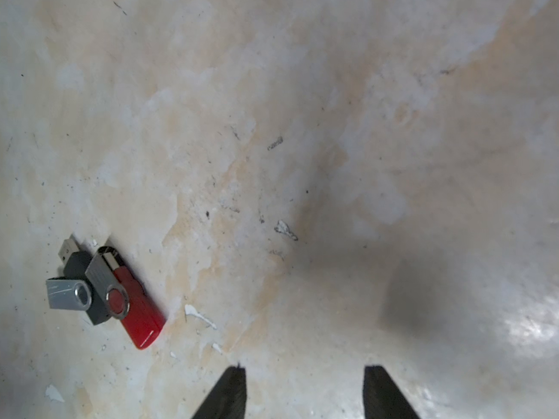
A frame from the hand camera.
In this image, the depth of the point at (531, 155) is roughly 8.7 cm.
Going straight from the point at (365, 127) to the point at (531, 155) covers 5.2 cm.
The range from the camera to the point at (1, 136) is 20.5 cm.
